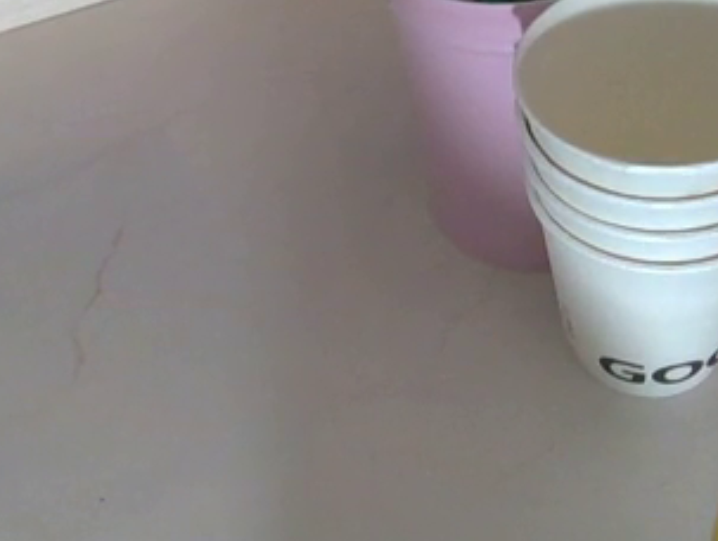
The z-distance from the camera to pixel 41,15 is 25 inches.
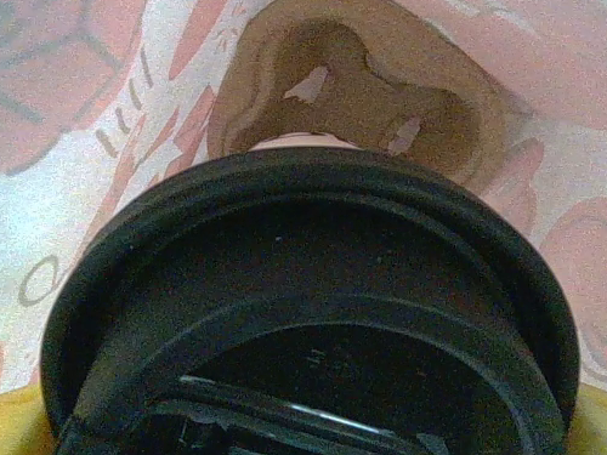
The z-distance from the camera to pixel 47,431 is 3 inches.
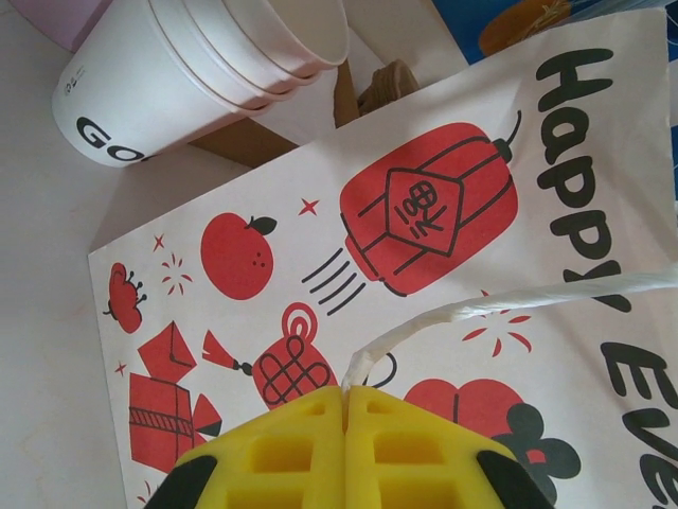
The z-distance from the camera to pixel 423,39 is 30 inches.
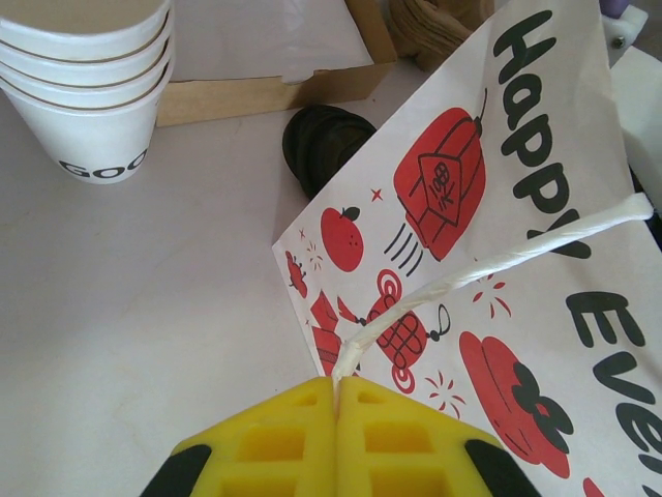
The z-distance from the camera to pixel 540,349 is 5 inches.
